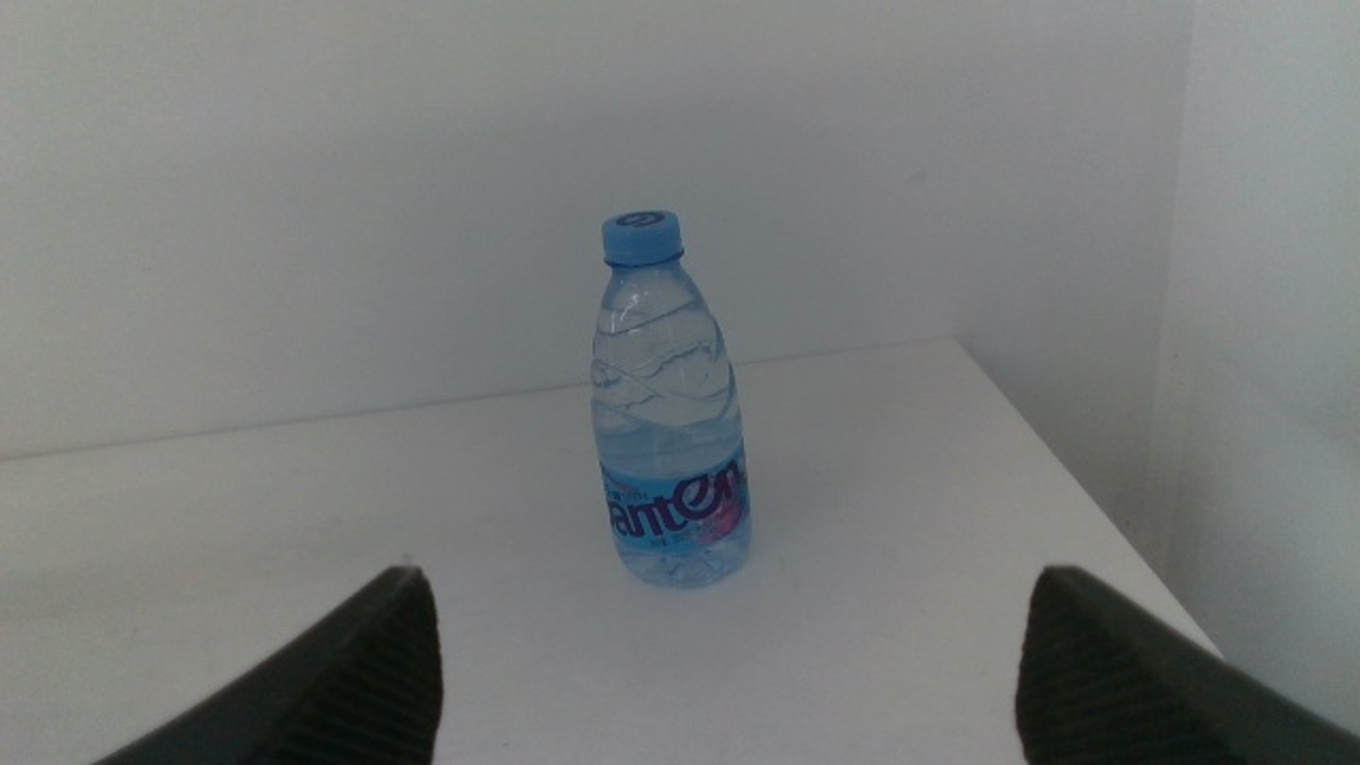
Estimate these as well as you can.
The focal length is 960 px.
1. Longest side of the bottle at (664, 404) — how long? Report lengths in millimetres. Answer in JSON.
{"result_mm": 167}
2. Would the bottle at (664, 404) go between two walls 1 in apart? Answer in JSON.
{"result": false}
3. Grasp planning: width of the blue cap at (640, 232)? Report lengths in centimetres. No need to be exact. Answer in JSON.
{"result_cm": 3}
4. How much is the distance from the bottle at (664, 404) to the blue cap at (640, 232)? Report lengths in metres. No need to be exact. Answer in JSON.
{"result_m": 0.07}
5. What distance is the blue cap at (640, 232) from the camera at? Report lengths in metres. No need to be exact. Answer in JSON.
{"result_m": 0.37}
